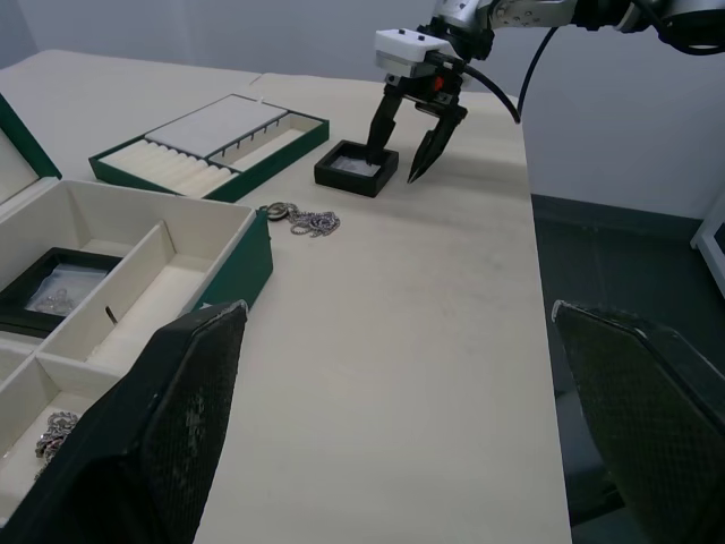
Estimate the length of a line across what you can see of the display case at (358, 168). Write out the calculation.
Actual span ≈ 7.4 cm
Endpoints: (321, 160), (392, 176)
Span in the image = sqrt((392 - 321)^2 + (176 - 160)^2) = 73 px
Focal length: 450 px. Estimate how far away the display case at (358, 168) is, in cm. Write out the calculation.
Depth = focal length * actual span / span in the image = 450 * 7.4 / 73 = 45.6 cm
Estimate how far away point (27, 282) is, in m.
0.312
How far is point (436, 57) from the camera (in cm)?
35.7
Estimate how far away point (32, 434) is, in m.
0.245
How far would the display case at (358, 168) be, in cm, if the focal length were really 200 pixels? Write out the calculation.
Depth = focal length * actual span / span in the image = 200 * 7.4 / 73 = 20.3 cm
